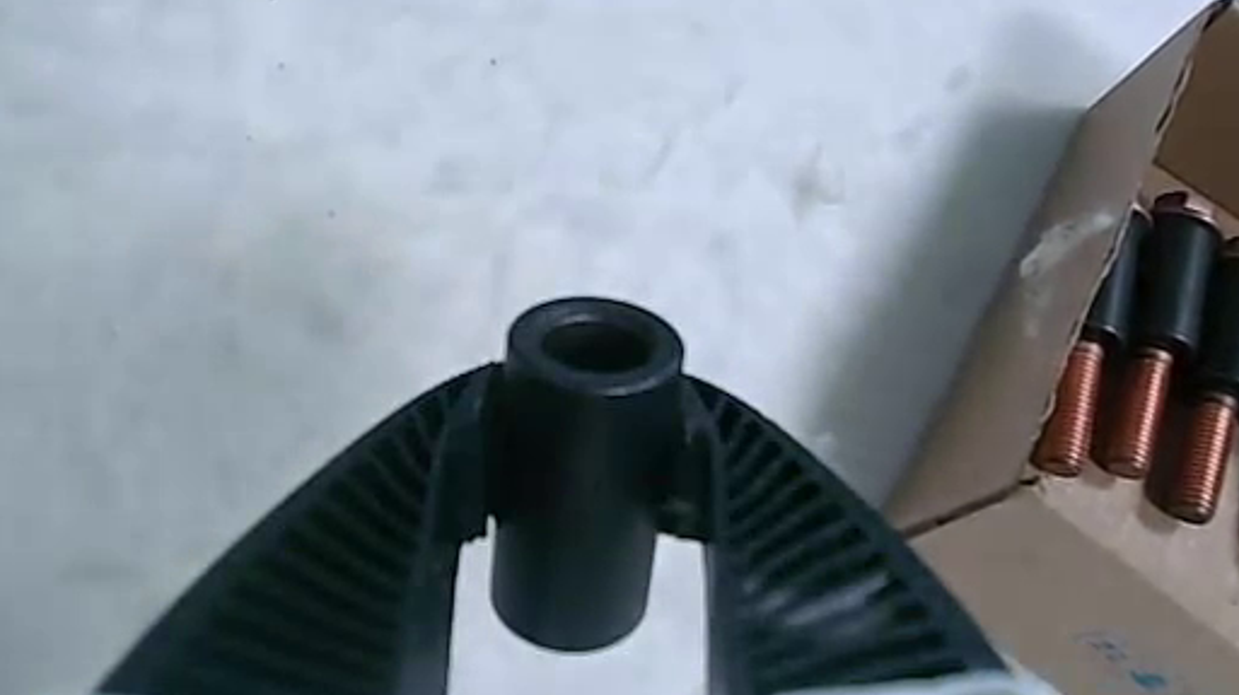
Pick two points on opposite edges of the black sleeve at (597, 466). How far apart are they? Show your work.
Real size ≈ 4.2 cm
Endpoints: (590, 297), (605, 647)
Apparent size = sqrt((605 - 590)^2 + (647 - 297)^2) = 350 px
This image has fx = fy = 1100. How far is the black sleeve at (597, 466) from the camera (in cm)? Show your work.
Depth = focal length * real size / apparent size = 1100 * 4.2 / 350 = 13.2 cm
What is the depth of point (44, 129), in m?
0.215
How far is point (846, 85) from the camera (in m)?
0.275
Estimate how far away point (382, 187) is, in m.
0.228
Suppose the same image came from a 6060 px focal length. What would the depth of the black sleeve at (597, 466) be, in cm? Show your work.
Depth = focal length * real size / apparent size = 6060 * 4.2 / 350 = 72.7 cm
